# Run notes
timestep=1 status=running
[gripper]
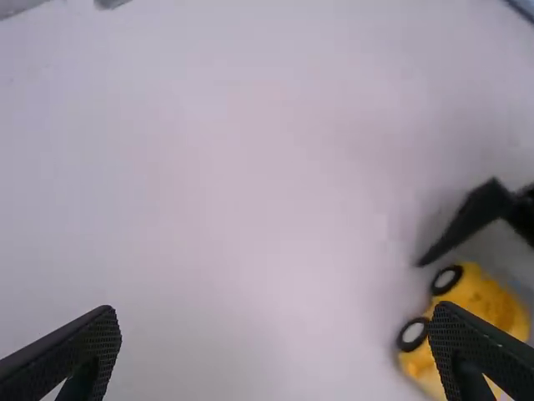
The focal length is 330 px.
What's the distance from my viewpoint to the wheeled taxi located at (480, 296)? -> 22.0 cm
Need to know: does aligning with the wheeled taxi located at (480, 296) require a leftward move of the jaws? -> No
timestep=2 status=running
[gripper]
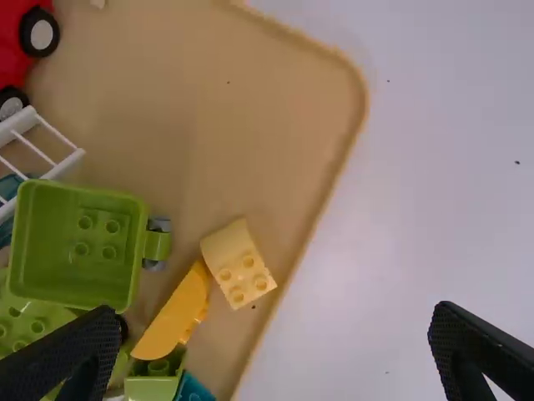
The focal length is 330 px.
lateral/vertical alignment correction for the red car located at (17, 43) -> 14.6 cm to the left; 7.4 cm up
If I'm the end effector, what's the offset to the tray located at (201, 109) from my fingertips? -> 4.8 cm to the left; 3.4 cm up; 14.8 cm forward
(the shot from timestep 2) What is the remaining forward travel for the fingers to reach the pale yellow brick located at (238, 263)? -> 9.6 cm
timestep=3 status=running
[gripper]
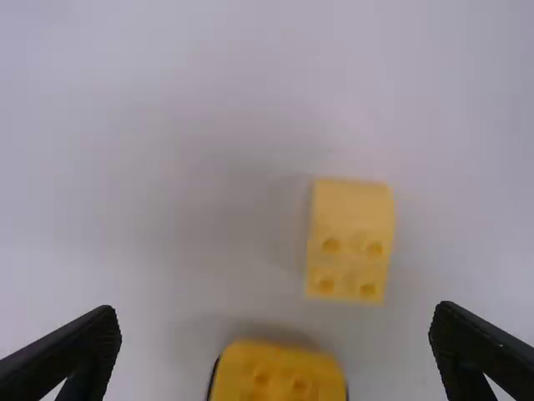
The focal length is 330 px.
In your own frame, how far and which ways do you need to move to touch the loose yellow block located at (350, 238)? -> 3.1 cm to the right; 0.0 cm up; 4.5 cm forward
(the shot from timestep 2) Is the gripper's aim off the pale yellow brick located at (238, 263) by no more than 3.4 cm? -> No
